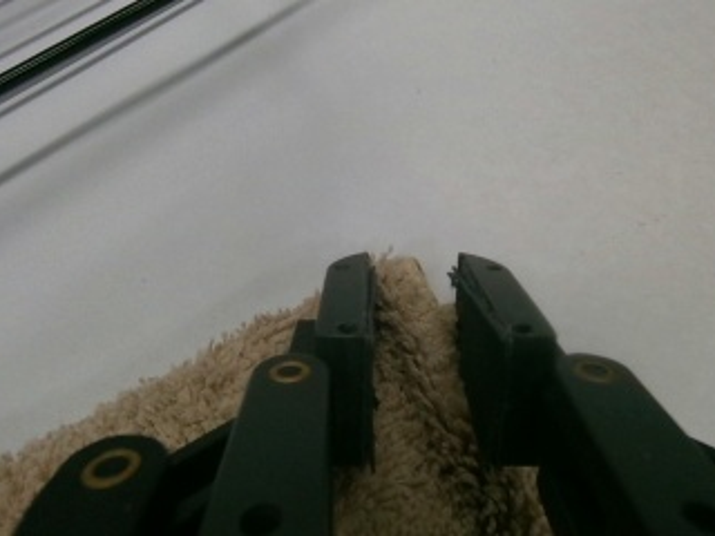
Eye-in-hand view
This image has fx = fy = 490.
### Looking at this photo, is pixel column 222, row 450 farther from the camera than pixel column 465, row 202? Reply YES or NO.
NO

### For this photo, is pixel column 70, row 23 or pixel column 523, row 508 closer to the camera? Tell me briefly.
Looks like pixel column 523, row 508.

### Give the depth of pixel column 622, row 155 relative to the camera. (Unit: centimetres) Answer in a sentence.
The depth is 14cm.

### In this image, is pixel column 559, row 137 over 6cm away from the camera? Reply YES or NO.
YES

### How much distance separates the camera from pixel column 537, row 436 (centimetres)? Answer in a sentence.
I'd estimate 7cm.

### In the actual world, pixel column 559, row 137 is how far from pixel column 537, row 436 (centimetres)? Answer in a sentence.
It's about 9cm.

